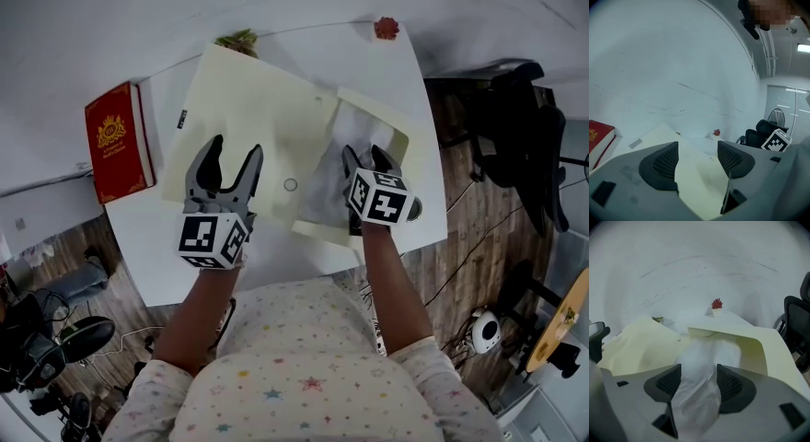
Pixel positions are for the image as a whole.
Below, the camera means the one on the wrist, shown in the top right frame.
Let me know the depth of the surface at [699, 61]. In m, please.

0.340 m.

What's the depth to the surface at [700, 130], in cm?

43.5 cm.

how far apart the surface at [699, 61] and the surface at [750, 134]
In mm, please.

818 mm.

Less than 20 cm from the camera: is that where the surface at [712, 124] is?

No.

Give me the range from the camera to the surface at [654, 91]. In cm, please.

24.1 cm.

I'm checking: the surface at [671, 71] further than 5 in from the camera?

Yes.

